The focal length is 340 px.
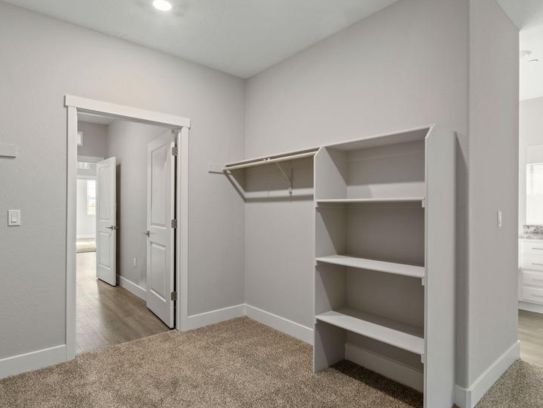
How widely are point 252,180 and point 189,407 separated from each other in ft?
7.51

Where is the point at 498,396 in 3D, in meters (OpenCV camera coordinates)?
(1.49, 1.26, 2.20)

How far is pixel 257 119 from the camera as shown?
3752 mm

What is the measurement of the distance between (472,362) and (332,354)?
968 millimetres

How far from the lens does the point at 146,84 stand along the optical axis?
319 cm

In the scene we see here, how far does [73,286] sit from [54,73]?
168 centimetres

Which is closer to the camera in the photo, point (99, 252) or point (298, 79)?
point (298, 79)

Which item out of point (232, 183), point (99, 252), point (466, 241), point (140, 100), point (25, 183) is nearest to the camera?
point (466, 241)

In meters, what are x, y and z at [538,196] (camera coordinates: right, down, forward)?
(3.37, -0.10, 4.26)

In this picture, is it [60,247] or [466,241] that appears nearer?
[466,241]

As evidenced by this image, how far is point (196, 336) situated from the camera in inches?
127

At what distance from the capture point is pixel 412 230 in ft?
7.71

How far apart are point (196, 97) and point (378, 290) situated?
254 centimetres

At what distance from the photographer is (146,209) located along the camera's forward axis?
14.9 ft

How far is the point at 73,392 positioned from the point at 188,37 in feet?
9.39

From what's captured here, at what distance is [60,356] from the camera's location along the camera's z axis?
2.66m

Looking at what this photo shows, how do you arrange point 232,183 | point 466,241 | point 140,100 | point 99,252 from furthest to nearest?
point 99,252 > point 232,183 > point 140,100 > point 466,241

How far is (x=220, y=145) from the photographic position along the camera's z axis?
12.2 feet

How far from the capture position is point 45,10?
260 cm

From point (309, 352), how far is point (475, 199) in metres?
1.77

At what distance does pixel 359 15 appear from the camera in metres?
2.66

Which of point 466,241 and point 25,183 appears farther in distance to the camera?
point 25,183

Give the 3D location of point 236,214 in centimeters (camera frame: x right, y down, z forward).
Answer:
(-39, 12, 380)
